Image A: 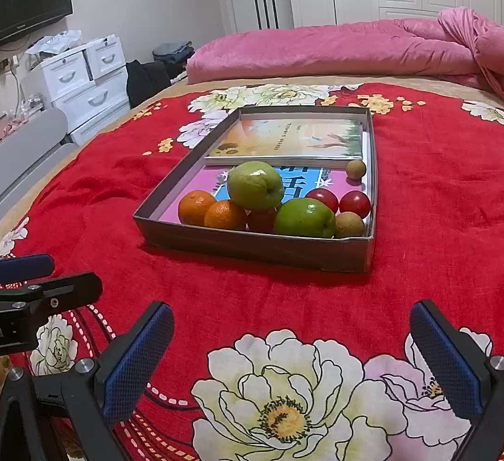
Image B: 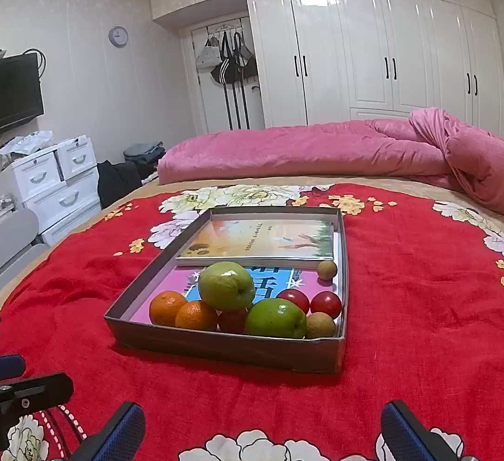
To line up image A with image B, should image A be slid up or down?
down

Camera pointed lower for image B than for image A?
no

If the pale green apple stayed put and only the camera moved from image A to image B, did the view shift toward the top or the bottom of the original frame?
the top

